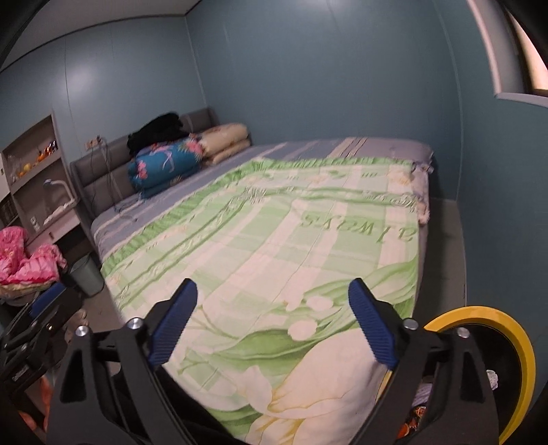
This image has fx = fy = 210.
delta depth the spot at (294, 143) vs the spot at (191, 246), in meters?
Around 1.15 m
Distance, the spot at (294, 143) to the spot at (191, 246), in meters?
Around 1.48 m
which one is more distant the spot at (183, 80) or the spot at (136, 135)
The spot at (183, 80)
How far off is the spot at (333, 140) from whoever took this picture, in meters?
Around 1.61 m
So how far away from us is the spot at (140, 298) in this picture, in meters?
Around 0.48 m
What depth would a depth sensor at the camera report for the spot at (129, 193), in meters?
Around 1.70 m
